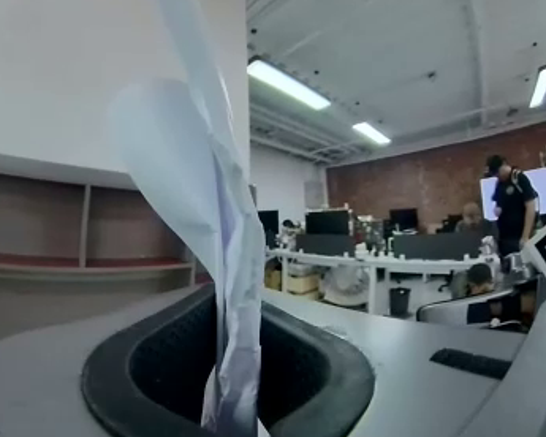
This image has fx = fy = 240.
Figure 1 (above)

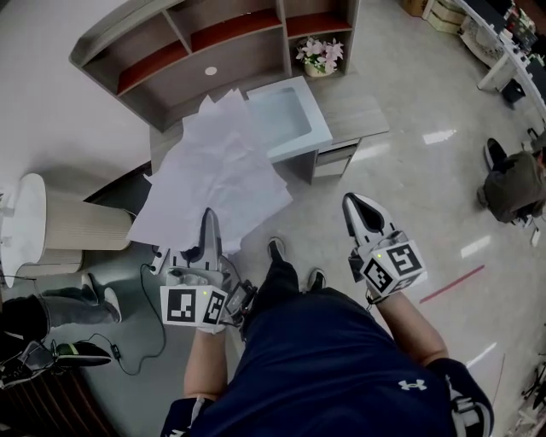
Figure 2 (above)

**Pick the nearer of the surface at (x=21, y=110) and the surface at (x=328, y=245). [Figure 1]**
surface at (x=21, y=110)

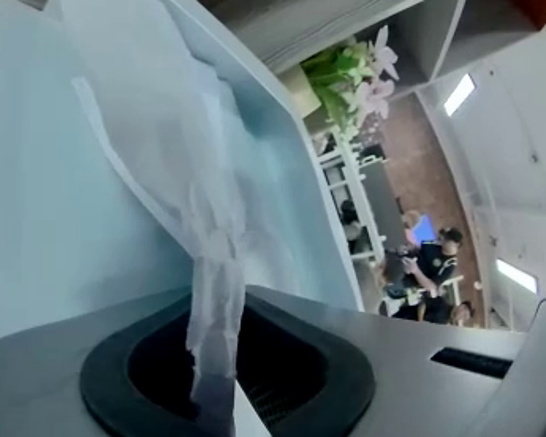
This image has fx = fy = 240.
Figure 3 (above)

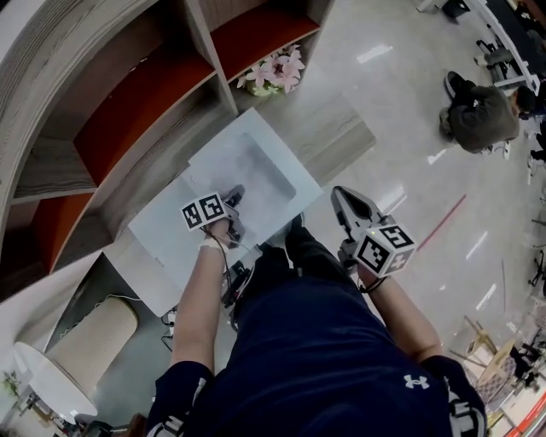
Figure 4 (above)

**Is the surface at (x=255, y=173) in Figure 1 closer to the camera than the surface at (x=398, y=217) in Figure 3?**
No

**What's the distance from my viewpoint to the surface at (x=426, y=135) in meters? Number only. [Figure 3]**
4.69

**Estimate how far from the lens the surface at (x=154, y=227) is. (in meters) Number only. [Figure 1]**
0.72

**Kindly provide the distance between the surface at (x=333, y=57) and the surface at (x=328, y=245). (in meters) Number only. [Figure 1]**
2.26

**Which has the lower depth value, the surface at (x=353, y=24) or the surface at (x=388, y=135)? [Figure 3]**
surface at (x=353, y=24)

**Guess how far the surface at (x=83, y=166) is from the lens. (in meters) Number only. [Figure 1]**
0.53

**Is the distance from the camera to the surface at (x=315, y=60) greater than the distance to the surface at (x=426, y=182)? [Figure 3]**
No

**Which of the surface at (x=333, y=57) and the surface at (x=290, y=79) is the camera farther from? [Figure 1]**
surface at (x=333, y=57)

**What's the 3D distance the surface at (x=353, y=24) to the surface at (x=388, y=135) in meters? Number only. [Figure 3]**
5.62

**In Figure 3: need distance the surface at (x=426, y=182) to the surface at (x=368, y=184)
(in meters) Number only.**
3.41

